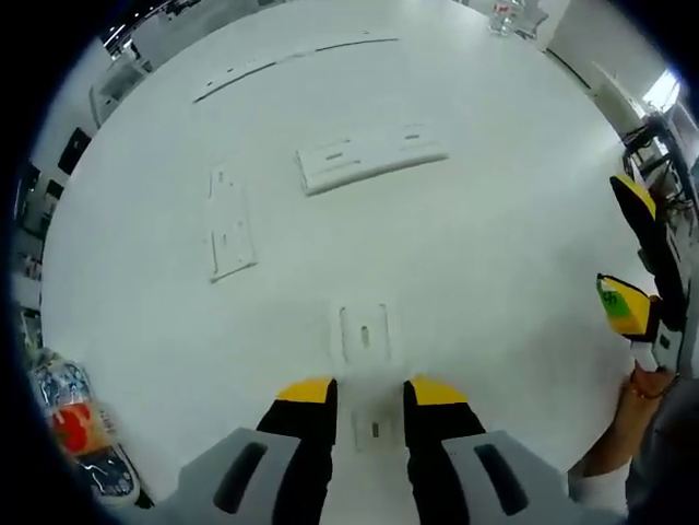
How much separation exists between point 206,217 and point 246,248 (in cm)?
5.9

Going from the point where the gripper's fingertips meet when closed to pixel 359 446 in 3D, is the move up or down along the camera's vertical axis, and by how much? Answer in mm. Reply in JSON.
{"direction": "down", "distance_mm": 77}

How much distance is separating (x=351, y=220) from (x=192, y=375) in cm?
18.7

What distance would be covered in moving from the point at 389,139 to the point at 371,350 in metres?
0.168

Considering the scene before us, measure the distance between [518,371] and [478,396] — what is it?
3.8 centimetres

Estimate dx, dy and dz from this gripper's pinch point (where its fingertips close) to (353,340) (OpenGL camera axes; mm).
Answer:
(-5, 5, -23)

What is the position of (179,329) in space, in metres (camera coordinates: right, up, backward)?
(-0.163, -0.051, -0.149)

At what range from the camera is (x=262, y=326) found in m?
0.150

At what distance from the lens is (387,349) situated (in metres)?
0.146

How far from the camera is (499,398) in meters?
0.136

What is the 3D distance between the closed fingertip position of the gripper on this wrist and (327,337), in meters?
0.033

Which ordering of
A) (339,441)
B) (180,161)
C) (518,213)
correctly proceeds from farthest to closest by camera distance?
1. (180,161)
2. (518,213)
3. (339,441)

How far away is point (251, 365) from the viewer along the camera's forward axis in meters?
0.145

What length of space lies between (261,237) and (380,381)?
134 millimetres

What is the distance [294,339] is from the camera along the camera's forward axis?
148 mm

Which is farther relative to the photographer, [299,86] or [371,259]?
[299,86]

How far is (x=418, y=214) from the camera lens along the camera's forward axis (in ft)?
0.533

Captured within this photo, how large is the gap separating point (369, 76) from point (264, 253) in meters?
0.228

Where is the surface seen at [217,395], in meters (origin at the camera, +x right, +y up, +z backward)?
(-0.120, -0.101, -0.139)

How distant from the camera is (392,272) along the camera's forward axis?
0.155 meters

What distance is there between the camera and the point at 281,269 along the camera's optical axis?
0.515 feet

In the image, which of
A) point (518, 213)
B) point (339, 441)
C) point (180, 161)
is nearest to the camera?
point (339, 441)

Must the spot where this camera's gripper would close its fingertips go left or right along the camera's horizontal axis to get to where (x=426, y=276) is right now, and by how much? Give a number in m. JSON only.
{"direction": "right", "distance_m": 0.044}

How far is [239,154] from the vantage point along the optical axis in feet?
0.584

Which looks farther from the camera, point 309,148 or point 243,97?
point 243,97

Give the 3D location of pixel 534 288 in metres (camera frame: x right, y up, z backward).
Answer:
(0.137, -0.014, -0.151)

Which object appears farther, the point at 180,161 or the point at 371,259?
the point at 180,161
